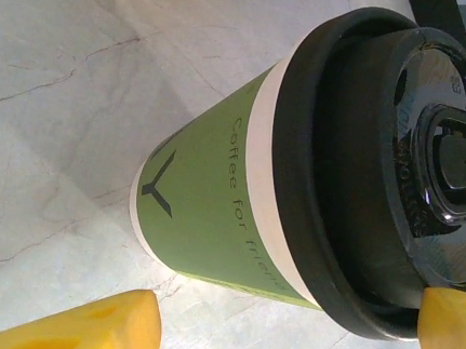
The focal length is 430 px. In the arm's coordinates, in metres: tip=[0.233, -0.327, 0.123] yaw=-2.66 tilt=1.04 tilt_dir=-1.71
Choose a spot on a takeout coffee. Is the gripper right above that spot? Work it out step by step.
Takeout coffee: pixel (211, 204)
Spot straight below the gripper: (99, 305)
Error right in the picture ≈ -0.004 m
Error up in the picture ≈ 0.028 m
Picture right, in the arm's axes = (cos(yaw), sin(yaw)) = (cos(-2.66), sin(-2.66)) = (-0.886, -0.463)
Picture up, in the arm's axes = (-sin(yaw), cos(yaw)) = (0.463, -0.886)
Move = error right × picture right + error up × picture up = -0.004 × (-0.886, -0.463) + 0.028 × (0.463, -0.886) = (0.017, -0.023) m
New position = tip + move = (0.233, -0.327) + (0.017, -0.023) = (0.250, -0.350) m
Length of the move = √(0.017² + (-0.023)²) = 0.029 m
Lined up (within 0.02 m)? 0.029 ≥ 0.02, so no
